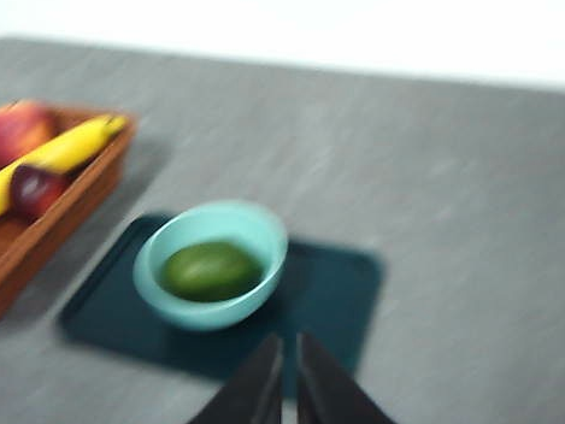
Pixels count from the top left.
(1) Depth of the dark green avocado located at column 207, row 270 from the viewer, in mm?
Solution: 463 mm.
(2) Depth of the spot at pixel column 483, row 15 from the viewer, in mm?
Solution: 696 mm.
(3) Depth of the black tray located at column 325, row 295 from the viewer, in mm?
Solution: 484 mm.
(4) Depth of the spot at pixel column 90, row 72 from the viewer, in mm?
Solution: 851 mm.
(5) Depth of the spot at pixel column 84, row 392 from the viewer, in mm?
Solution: 435 mm.
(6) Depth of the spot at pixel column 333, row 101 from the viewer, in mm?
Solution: 735 mm.
